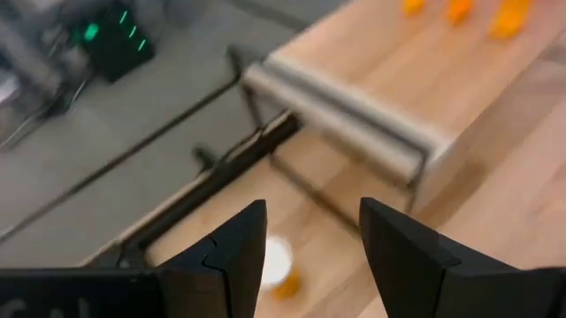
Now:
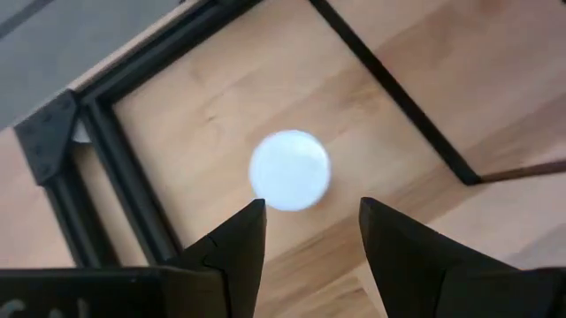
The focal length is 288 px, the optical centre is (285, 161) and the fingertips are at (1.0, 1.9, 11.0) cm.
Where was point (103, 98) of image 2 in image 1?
[142, 243]
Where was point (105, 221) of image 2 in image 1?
out of view
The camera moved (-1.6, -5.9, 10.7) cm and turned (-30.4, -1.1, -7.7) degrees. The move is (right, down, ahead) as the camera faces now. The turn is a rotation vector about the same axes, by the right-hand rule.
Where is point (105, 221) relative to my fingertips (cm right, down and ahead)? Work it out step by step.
In image 1: out of view, so can't triangulate
Depth ≈ 22.5 cm
Right of the camera ≈ -14.3 cm
Down from the camera ≈ 4.7 cm
From the fingertips = (right, down, depth) − fingertips = (-14.3, 4.7, 22.5) − (1.0, 1.9, 11.0) = (-15.3, 2.8, 11.5) cm
Would closing now pinch that exact spot? no
